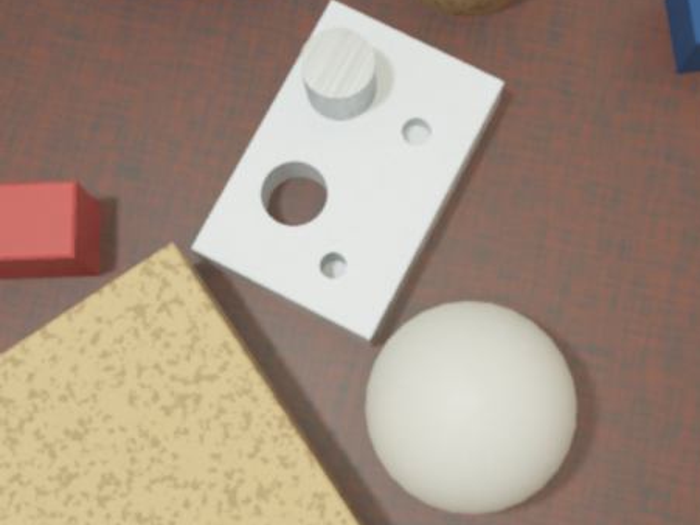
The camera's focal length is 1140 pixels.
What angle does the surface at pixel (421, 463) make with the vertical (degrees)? 41
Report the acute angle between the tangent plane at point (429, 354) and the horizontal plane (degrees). 36
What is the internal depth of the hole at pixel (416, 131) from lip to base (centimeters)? 0.8
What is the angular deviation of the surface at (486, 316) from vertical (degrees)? 35
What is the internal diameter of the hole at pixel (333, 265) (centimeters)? 0.8
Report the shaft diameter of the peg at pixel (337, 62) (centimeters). 2.1
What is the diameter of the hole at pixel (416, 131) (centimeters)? 0.9
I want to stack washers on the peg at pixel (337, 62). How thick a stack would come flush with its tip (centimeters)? 2.0
